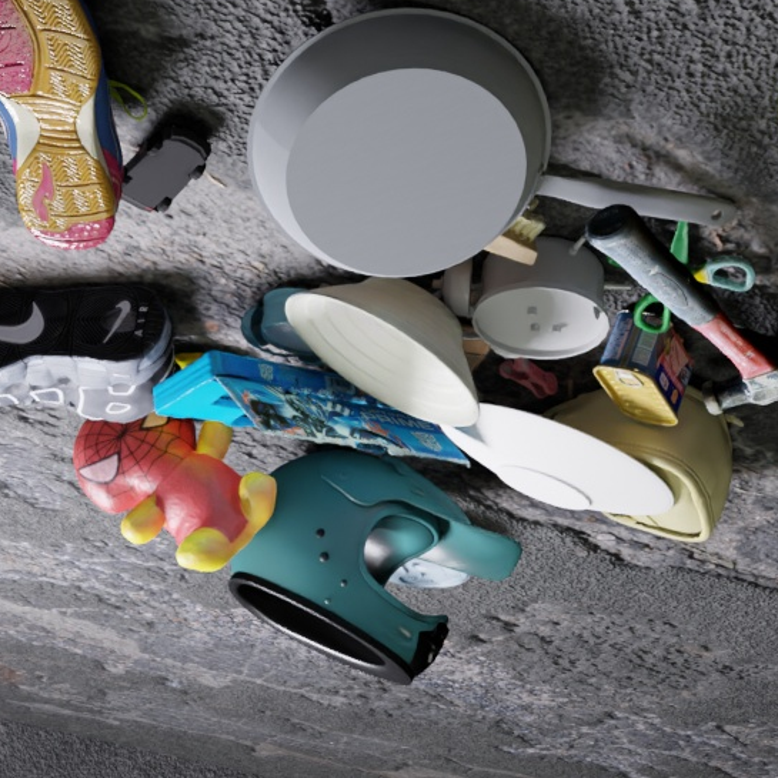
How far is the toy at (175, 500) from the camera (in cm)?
128.1
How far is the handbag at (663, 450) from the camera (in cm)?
124.5
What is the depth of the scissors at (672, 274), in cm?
100.2
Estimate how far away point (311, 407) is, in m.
1.120
